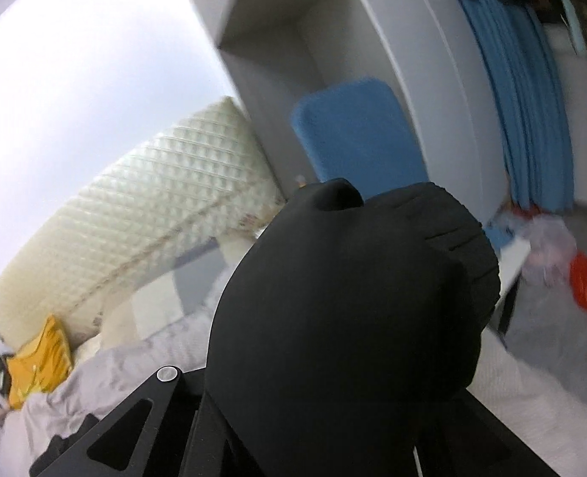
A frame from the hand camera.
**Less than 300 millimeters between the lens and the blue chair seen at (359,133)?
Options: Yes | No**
No

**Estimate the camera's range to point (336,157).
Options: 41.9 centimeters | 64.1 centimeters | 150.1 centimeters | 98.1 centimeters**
64.1 centimeters

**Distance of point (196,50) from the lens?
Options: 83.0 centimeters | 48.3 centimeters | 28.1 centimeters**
83.0 centimeters

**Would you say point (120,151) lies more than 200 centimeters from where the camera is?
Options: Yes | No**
No

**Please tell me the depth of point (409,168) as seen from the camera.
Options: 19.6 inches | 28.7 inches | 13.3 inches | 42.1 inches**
28.7 inches

